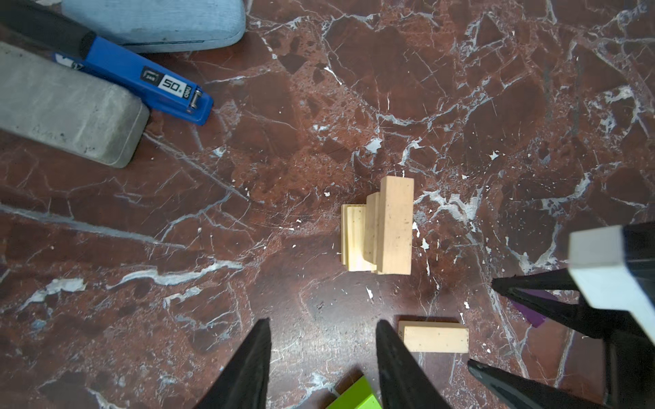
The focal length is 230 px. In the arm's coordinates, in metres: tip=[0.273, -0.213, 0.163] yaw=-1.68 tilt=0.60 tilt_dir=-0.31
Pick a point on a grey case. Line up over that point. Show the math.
Grey case: at (62, 108)
Spot straight below the gripper: (303, 273)
Error right in the picture ≈ -0.212 m
Error up in the picture ≈ 0.141 m
Picture right, in the arm's axes = (cos(yaw), sin(yaw)) = (cos(-1.68), sin(-1.68)) = (-0.109, -0.994)
Picture up, in the arm's axes = (-sin(yaw), cos(yaw)) = (0.994, -0.109)
Move = error right × picture right + error up × picture up = -0.212 × (-0.109, -0.994) + 0.141 × (0.994, -0.109) = (0.163, 0.195) m
Target = tip + move = (0.273, -0.213) + (0.163, 0.195) = (0.436, -0.018) m
Length of the move = √(0.163² + 0.195²) = 0.254 m
Lined up before the move (within 0.02 m)? 0.254 ≥ 0.02, so no
